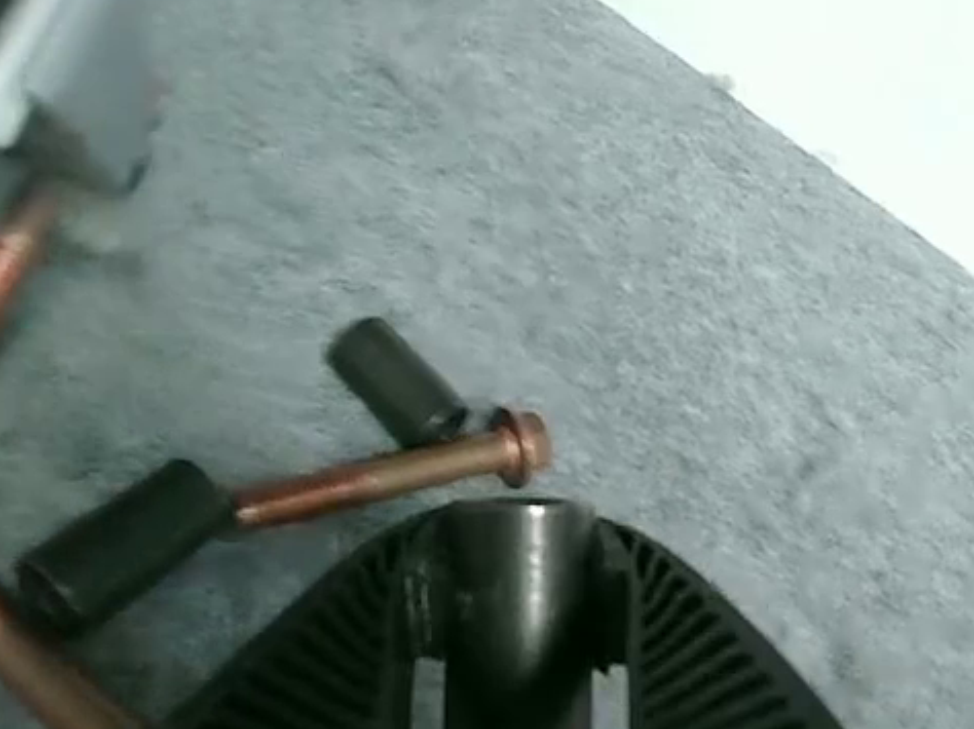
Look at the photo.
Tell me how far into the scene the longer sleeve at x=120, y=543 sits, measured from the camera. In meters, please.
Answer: The camera is 0.17 meters from the longer sleeve at x=120, y=543.
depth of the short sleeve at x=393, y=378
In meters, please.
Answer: Approximately 0.22 meters.
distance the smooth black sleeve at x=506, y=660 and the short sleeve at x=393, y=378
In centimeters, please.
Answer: Around 12 centimeters.
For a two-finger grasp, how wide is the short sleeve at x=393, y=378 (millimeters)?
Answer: 18 millimeters
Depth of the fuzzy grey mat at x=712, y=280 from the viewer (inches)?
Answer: Depth: 13 inches.
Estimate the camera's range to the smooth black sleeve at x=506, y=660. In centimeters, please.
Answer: Close to 11 centimeters.
